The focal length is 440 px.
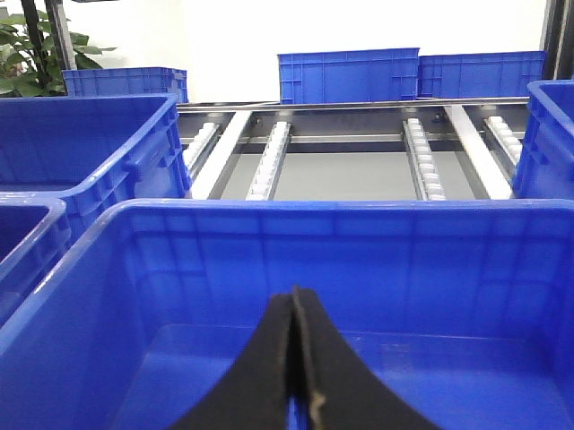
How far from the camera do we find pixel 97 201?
48.0 centimetres

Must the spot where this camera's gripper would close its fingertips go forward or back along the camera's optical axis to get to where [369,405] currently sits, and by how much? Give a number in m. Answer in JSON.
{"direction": "back", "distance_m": 0.050}

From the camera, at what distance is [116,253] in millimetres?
410

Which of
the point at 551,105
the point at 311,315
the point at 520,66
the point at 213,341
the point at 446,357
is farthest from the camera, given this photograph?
the point at 520,66

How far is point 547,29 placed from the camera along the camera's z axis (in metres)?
1.601

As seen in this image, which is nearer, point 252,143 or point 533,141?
point 533,141

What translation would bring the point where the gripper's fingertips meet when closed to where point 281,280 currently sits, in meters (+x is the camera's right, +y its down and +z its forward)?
(-0.006, 0.045, 0.329)

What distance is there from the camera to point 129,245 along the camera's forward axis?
1.409ft

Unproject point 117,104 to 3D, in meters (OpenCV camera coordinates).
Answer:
(-0.271, -0.164, 0.724)

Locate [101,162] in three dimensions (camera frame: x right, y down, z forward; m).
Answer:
(-0.321, -0.075, 0.781)

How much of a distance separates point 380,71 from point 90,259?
1.167 metres

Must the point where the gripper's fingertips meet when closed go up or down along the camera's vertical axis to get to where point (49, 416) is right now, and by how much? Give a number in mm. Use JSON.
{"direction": "down", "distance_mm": 119}

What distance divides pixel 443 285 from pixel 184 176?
0.464m

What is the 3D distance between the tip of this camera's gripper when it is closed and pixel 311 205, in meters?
0.285

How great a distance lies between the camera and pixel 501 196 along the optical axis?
659 mm

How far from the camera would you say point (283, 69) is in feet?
4.520

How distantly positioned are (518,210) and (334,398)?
0.359 m

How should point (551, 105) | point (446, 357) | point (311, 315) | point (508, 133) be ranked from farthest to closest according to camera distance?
point (508, 133) > point (551, 105) > point (446, 357) > point (311, 315)

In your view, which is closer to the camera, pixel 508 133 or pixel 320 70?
pixel 508 133

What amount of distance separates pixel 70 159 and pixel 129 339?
0.468 metres

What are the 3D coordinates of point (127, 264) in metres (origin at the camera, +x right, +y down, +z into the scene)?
(-0.152, 0.058, 0.430)

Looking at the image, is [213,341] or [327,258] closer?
[327,258]

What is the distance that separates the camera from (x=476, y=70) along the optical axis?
162.1 cm

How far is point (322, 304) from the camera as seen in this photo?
1.494 ft

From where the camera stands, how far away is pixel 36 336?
306 mm

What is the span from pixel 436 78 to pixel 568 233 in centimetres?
140.9

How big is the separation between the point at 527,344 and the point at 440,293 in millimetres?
105
